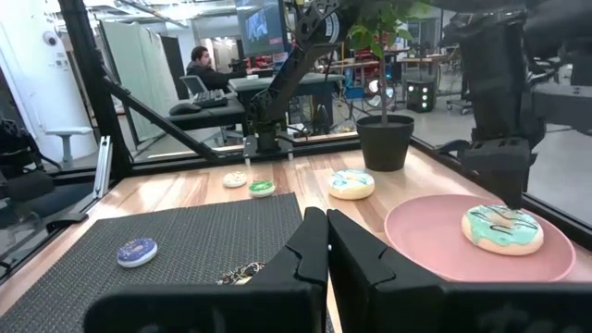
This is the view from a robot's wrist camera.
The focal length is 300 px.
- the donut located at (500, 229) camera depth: 34.1 cm.
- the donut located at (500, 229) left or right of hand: Right.
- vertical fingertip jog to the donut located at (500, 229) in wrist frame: Down: 13.0 cm.
